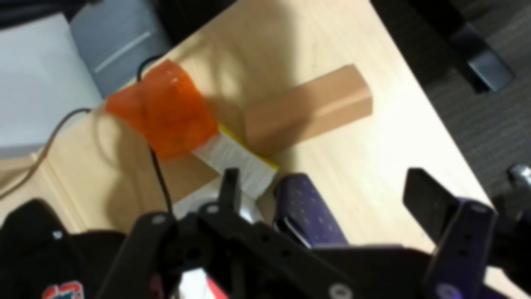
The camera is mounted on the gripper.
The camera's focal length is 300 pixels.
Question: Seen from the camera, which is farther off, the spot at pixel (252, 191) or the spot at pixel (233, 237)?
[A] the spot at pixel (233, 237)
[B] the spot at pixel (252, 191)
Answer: [B]

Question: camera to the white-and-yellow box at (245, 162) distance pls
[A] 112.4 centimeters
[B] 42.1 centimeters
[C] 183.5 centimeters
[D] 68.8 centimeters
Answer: [B]

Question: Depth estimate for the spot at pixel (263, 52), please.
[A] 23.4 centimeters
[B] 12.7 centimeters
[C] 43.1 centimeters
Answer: [C]

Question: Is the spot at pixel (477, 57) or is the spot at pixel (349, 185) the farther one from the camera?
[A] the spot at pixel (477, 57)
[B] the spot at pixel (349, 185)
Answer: [A]

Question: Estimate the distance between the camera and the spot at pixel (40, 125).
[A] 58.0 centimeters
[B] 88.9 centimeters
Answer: [B]

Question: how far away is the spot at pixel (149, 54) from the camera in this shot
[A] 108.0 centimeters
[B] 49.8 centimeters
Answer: [A]

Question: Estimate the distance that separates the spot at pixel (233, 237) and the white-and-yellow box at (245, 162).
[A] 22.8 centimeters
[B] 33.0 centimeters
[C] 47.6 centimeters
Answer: [B]

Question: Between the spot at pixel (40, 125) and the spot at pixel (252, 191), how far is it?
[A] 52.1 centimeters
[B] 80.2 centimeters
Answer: [B]

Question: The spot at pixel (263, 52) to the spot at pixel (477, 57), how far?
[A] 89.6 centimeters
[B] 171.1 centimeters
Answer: [A]

